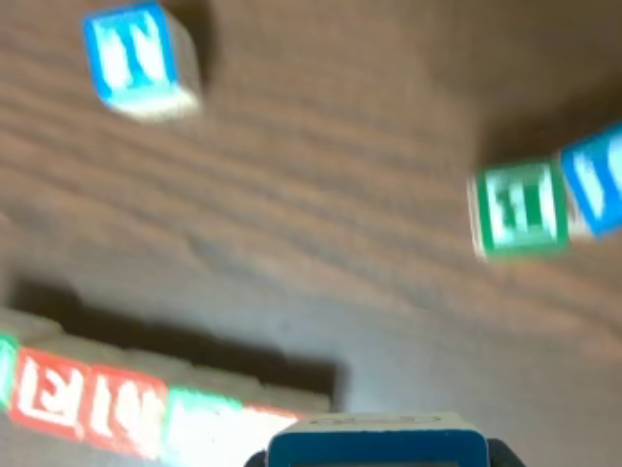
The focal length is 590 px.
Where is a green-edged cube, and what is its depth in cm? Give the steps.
Pixel: (518, 197)
Endpoints: (473, 214), (564, 204)
Size in pixels = √((564 - 473)² + (214 - 204)²) = 92 px
True size ≈ 3.2 cm
Depth = focal length × true size / size in pixels = 590 × 3.2 / 92 = 20.5 cm
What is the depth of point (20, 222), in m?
0.252
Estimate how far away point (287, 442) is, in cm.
8.0
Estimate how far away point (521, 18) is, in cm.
23.0
